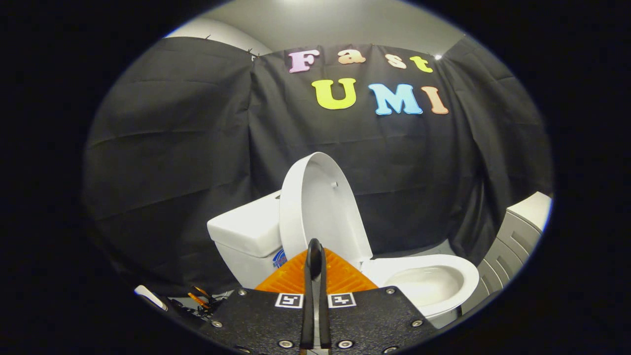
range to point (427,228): 96.2 cm.
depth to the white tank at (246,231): 18.7 cm.
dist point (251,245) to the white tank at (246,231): 2.2 cm.
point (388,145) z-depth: 91.6 cm.
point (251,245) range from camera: 18.2 cm.
